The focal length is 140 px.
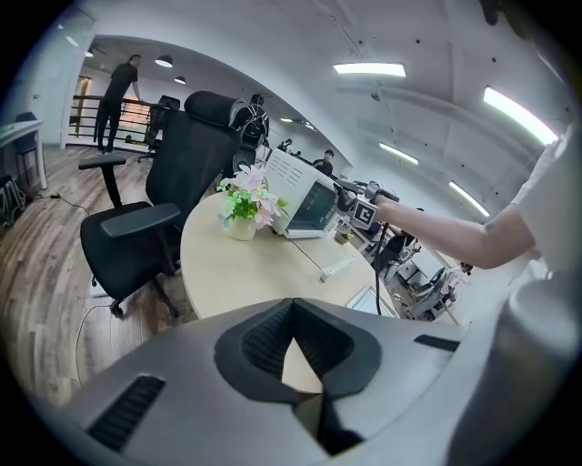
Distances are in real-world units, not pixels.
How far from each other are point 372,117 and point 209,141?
478.9 cm

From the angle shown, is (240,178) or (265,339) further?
(240,178)

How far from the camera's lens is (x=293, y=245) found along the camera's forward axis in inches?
20.82

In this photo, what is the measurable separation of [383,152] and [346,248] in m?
5.58

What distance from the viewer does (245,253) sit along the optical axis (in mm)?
364

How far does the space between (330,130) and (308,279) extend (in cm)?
472.5

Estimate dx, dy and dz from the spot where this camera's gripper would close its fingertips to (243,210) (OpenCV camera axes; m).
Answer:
(-0.119, -0.106, 0.197)

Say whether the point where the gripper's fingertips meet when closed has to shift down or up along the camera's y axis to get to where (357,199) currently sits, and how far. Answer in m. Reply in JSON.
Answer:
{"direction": "up", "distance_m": 0.136}

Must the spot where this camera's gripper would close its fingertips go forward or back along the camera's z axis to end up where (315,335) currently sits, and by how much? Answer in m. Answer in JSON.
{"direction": "back", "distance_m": 0.032}

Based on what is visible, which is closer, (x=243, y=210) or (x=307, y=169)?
(x=243, y=210)

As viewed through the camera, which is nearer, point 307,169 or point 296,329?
point 296,329

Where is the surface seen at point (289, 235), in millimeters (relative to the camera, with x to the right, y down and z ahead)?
(-6, 8, 505)

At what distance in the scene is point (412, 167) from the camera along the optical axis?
11.497 feet

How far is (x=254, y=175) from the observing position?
33.1cm

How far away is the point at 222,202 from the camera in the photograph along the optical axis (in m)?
0.50

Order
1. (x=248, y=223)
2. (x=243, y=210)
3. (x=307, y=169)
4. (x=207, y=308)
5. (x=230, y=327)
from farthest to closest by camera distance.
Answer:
(x=307, y=169), (x=248, y=223), (x=243, y=210), (x=207, y=308), (x=230, y=327)

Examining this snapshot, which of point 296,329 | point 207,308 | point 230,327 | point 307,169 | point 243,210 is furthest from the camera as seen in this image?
point 307,169

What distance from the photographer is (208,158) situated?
1.675 feet

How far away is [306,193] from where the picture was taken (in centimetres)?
43.5

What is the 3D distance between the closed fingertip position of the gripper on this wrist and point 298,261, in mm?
359

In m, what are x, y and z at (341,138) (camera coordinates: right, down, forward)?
(1.705, -3.201, 3.950)

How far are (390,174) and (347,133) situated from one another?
6.901 ft

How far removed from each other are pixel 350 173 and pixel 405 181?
2155 mm

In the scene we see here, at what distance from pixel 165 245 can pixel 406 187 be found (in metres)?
5.71

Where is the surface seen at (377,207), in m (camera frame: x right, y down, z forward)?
(0.218, -0.066, 0.308)

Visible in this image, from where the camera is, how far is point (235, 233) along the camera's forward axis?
1.212 feet

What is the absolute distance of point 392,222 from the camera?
0.29 metres
